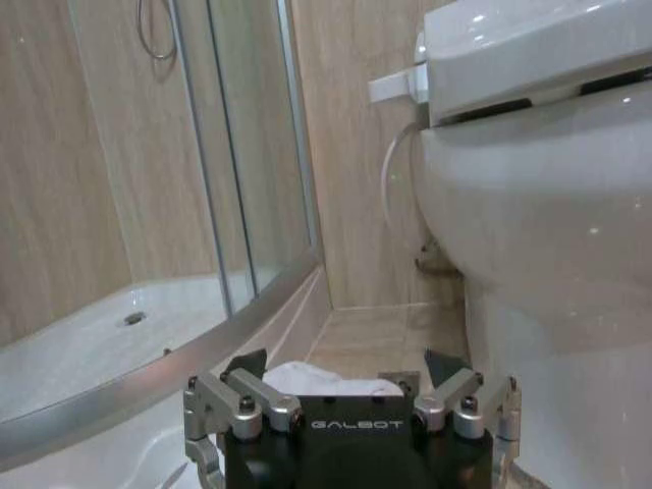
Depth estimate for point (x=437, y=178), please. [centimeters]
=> 50.4
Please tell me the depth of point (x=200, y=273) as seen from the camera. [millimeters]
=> 1292
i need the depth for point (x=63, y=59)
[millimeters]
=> 1199
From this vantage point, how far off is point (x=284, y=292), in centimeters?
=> 89.2
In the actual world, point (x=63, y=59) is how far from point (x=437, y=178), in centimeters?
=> 139.5
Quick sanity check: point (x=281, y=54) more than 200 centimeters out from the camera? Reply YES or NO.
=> NO
